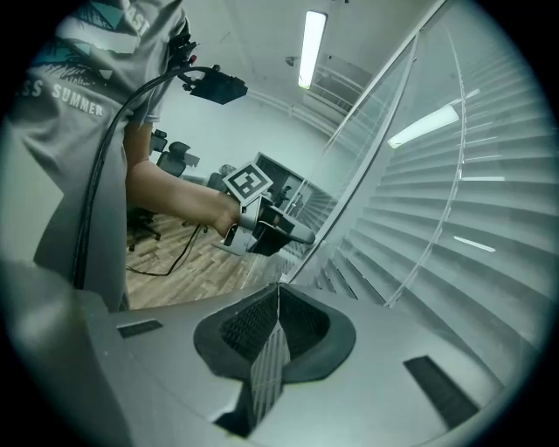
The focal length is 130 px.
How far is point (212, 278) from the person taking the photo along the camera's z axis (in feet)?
4.61

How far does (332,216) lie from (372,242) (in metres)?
0.10

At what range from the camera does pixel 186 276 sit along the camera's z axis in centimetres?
120.8

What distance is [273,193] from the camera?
320.3 cm

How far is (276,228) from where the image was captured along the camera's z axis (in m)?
0.23

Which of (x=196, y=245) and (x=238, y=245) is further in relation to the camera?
(x=196, y=245)

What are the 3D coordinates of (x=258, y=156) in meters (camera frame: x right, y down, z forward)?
(-0.512, -1.504, 2.951)

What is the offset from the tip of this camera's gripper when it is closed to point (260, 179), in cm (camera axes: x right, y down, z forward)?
(-2.7, -12.3, 11.6)

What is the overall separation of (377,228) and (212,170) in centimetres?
353.7

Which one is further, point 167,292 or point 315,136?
point 315,136

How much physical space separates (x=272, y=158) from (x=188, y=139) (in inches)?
91.21

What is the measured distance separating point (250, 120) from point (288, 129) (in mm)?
936

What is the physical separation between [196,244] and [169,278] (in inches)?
30.51

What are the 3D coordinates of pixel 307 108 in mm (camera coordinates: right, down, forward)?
(575, -2328, 2251)

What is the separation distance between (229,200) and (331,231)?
0.20 metres

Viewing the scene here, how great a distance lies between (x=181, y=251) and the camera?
143.6 centimetres

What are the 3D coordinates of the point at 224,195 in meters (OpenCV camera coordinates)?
(-0.103, -0.045, 0.229)

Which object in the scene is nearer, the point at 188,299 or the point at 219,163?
the point at 188,299

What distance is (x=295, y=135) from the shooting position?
2.70 metres

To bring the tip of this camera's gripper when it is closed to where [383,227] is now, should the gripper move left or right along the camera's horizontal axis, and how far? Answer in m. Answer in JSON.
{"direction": "right", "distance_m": 0.159}

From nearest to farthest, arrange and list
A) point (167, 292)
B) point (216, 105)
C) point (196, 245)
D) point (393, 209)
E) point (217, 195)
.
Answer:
point (393, 209), point (217, 195), point (167, 292), point (196, 245), point (216, 105)

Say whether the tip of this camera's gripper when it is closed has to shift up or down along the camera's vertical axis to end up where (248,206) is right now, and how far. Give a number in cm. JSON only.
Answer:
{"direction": "up", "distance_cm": 7.5}

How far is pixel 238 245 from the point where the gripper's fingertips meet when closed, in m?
0.13

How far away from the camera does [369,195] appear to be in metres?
0.23

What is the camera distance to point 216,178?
6.195ft

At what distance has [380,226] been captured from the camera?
6.79 inches

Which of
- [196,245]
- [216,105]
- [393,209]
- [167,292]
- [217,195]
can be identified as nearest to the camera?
[393,209]
